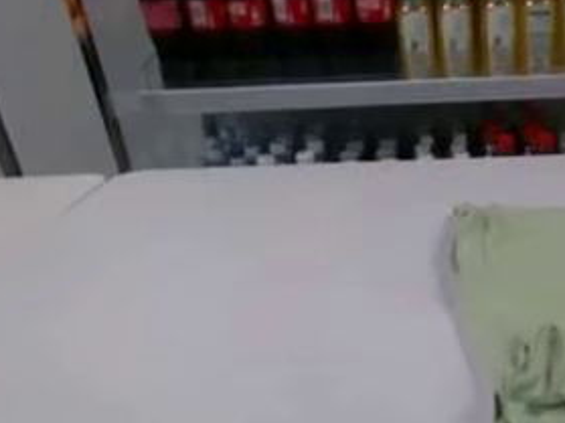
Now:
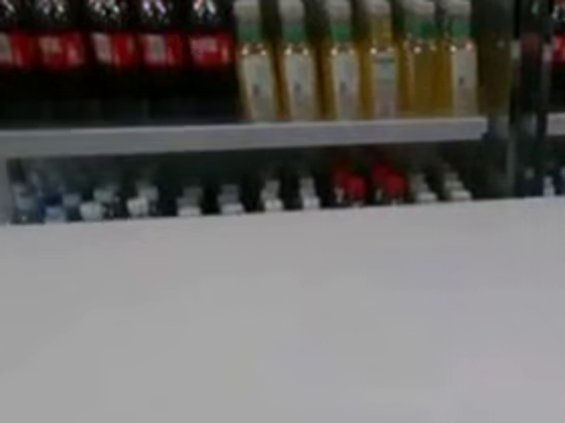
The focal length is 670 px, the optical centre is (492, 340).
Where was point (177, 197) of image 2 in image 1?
[340, 151]
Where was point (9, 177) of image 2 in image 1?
[203, 131]
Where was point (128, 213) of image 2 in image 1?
[295, 162]
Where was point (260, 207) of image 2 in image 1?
[412, 157]
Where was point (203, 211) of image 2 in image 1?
[361, 159]
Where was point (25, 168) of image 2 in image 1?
[217, 124]
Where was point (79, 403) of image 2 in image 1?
[207, 325]
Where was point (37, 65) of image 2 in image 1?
[226, 28]
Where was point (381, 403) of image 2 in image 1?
[467, 345]
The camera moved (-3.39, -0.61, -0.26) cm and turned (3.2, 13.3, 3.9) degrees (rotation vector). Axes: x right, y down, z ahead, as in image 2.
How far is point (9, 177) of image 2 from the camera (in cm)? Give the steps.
In image 1: (203, 131)
Lens distortion: too large to triangulate
Estimated depth ≈ 125.6 cm
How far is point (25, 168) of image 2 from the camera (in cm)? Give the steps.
In image 1: (217, 124)
Lens distortion: too large to triangulate
Estimated depth ≈ 129.5 cm
